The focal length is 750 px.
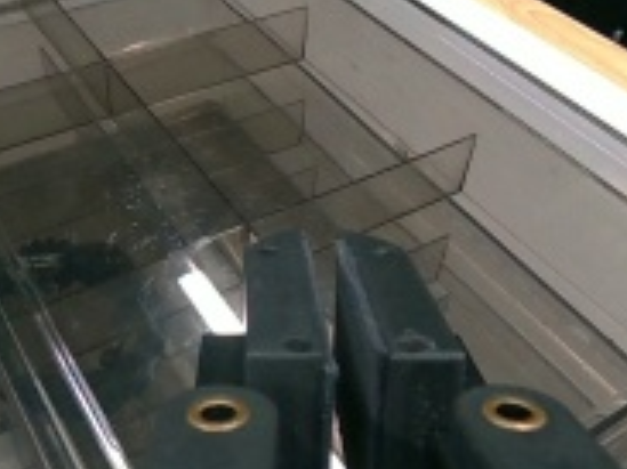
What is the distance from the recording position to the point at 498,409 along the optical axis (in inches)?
2.86

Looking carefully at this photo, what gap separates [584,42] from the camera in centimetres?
42.3

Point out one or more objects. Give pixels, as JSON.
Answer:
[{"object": "lid", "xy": [591, 200]}]

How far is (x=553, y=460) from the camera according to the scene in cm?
6.4

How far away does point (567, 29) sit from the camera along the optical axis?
0.436 m

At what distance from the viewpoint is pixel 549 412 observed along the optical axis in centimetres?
7.1

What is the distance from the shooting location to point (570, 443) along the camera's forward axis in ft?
0.219
